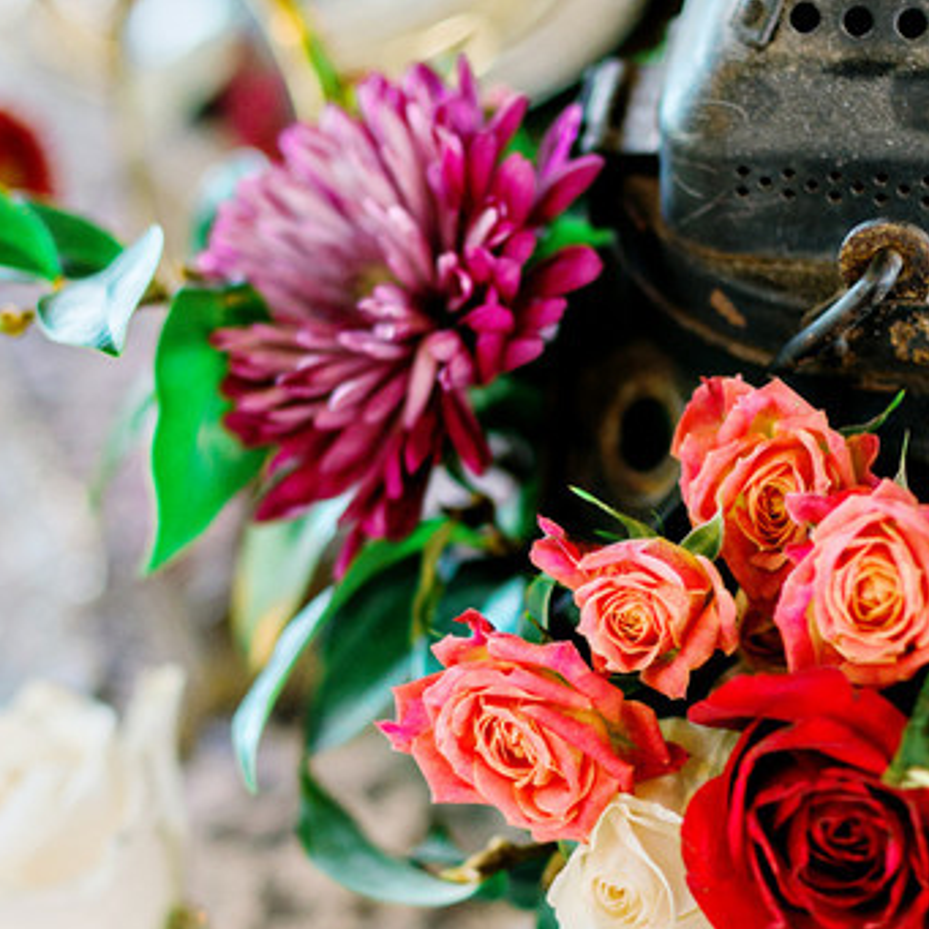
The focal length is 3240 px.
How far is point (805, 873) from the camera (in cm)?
55.5
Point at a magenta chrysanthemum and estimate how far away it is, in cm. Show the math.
Pixel: (390, 292)
Edges: (292, 510), (472, 80)
Size in the image = √((472 - 292)² + (510 - 80)²) = 466 px
Physical size ≈ 9.4 cm
Depth = focal length · physical size / size in the image = 3240 · 9.4 / 466 = 65.4 cm
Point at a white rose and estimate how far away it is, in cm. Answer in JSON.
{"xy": [42, 837], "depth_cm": 69.7}
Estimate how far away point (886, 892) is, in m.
0.551
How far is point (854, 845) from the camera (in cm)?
55.5
